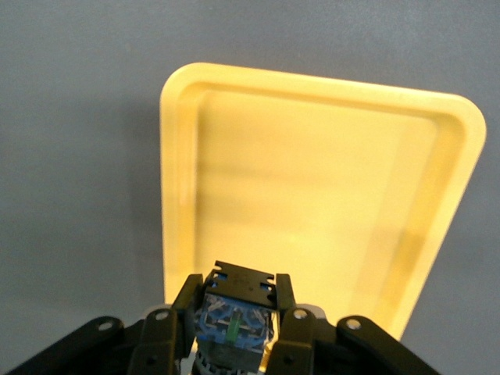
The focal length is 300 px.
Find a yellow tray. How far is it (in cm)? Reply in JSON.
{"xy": [325, 181], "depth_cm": 29.6}
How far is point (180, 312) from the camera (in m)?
0.123
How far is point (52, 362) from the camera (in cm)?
9.1
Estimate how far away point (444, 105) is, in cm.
23.3
